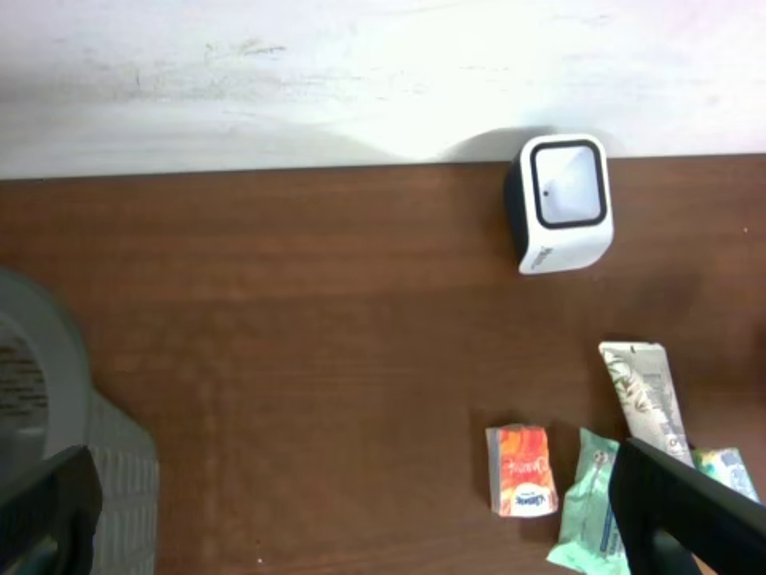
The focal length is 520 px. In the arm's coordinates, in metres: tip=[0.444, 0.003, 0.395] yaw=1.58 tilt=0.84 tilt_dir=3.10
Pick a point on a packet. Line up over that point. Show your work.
Packet: pixel (522, 487)
Spot straight below the gripper: (326, 488)
Offset right in the image ≈ 0.174 m
Offset up in the image ≈ 0.002 m
Image right, in the arm's axes = (cos(yaw), sin(yaw)) = (cos(1.58), sin(1.58)) = (-0.009, 1.000)
Image up, in the arm's axes = (-sin(yaw), cos(yaw)) = (-1.000, -0.009)
Move = offset right × image right + offset up × image up = 0.174 × (-0.009, 1.000) + 0.002 × (-1.000, -0.009) = (-0.004, 0.174) m
New position = tip + move = (0.444, 0.003) + (-0.004, 0.174) = (0.440, 0.177) m
Length of the move = √((-0.004)² + 0.174²) = 0.174 m
Lined up to begin with (within 0.02 m)? 0.174 ≥ 0.02, so no
